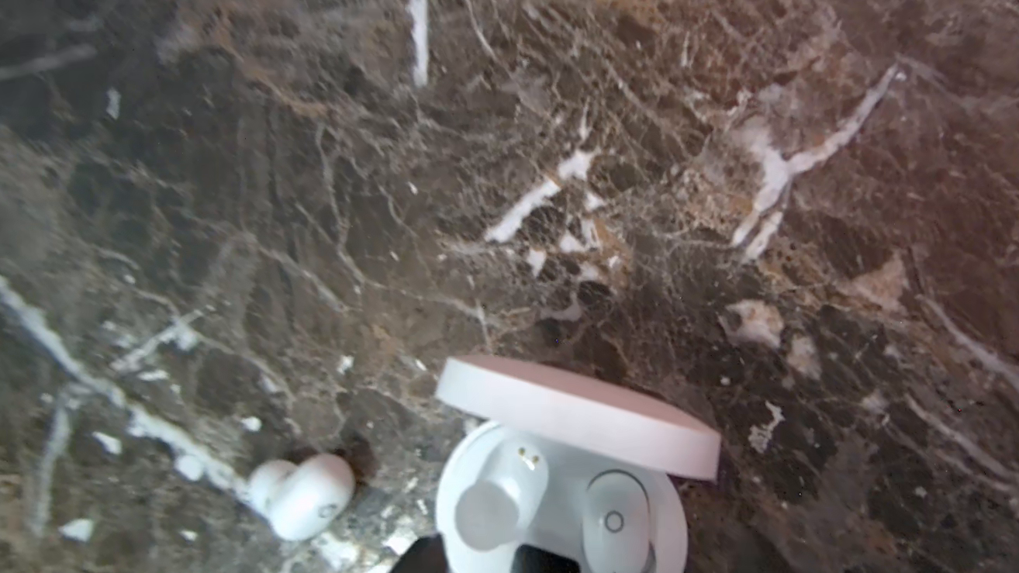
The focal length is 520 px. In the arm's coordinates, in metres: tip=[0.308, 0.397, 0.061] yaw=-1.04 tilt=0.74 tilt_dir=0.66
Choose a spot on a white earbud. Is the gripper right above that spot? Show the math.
White earbud: at (298, 496)
Where the gripper would land: (590, 537)
Offset right in the image ≈ -0.074 m
Offset up in the image ≈ 0.005 m
Image right, in the arm's axes = (cos(yaw), sin(yaw)) = (cos(-1.04), sin(-1.04)) = (0.506, -0.862)
Image up, in the arm's axes = (-sin(yaw), cos(yaw)) = (0.862, 0.506)
Move = offset right × image right + offset up × image up = -0.074 × (0.506, -0.862) + 0.005 × (0.862, 0.506) = (-0.033, 0.066) m
Goal = tip + move = (0.308, 0.397) + (-0.033, 0.066) = (0.275, 0.463) m
Distance to move = √((-0.033)² + 0.066²) = 0.074 m
Lined up (within 0.02 m)? 0.074 ≥ 0.02, so no
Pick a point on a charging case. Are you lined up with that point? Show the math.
Charging case: at (557, 490)
Where the gripper would land: (590, 537)
Offset right in the image ≈ -0.007 m
Offset up in the image ≈ 0.009 m
Image right, in the arm's axes = (cos(yaw), sin(yaw)) = (cos(-1.04), sin(-1.04)) = (0.506, -0.862)
Image up, in the arm's axes = (-sin(yaw), cos(yaw)) = (0.862, 0.506)
Move = offset right × image right + offset up × image up = -0.007 × (0.506, -0.862) + 0.009 × (0.862, 0.506) = (0.004, 0.011) m
Goal = tip + move = (0.308, 0.397) + (0.004, 0.011) = (0.312, 0.408) m
Distance to move = √(0.004² + 0.011²) = 0.012 m
Lined up (within 0.02 m)? 0.012 < 0.02, so yes
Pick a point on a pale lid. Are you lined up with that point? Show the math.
Pale lid: at (552, 402)
Where the gripper would land: (590, 537)
Offset right in the image ≈ -0.003 m
Offset up in the image ≈ 0.026 m
Image right, in the arm's axes = (cos(yaw), sin(yaw)) = (cos(-1.04), sin(-1.04)) = (0.506, -0.862)
Image up, in the arm's axes = (-sin(yaw), cos(yaw)) = (0.862, 0.506)
Move = offset right × image right + offset up × image up = -0.003 × (0.506, -0.862) + 0.026 × (0.862, 0.506) = (0.021, 0.016) m
Goal = tip + move = (0.308, 0.397) + (0.021, 0.016) = (0.329, 0.413) m
Distance to move = √(0.021² + 0.016²) = 0.026 m
Lined up (within 0.02 m)? 0.026 ≥ 0.02, so no
